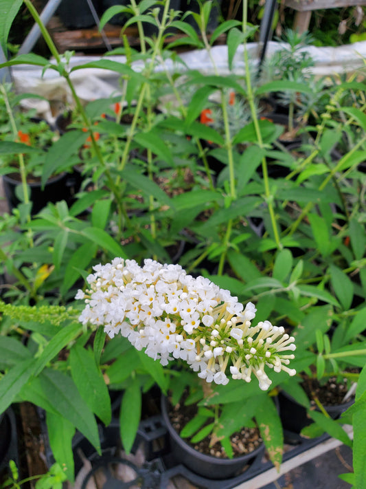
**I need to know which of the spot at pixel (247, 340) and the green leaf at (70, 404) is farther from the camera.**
green leaf at (70, 404)

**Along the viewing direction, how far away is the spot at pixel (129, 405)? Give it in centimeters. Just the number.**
53.3

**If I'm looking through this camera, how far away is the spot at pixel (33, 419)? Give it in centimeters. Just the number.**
62.4

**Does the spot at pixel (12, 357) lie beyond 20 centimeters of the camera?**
yes

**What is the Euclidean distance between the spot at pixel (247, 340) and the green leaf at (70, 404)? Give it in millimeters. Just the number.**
193

